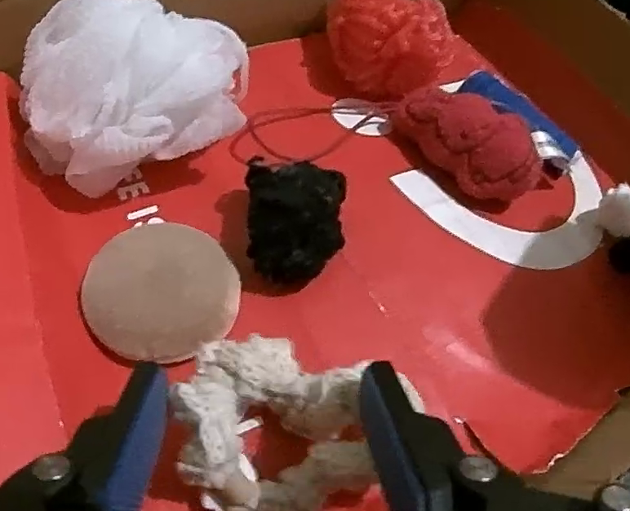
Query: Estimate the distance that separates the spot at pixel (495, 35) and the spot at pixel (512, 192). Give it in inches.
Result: About 6.5 inches.
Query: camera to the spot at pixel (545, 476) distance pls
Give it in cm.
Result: About 13.3 centimeters.
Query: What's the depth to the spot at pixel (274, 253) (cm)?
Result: About 16.5 centimeters.
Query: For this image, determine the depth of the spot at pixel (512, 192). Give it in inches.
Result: About 8.3 inches.
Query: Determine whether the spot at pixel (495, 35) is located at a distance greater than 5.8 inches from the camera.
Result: Yes.
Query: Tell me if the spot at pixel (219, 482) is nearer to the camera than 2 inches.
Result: No.
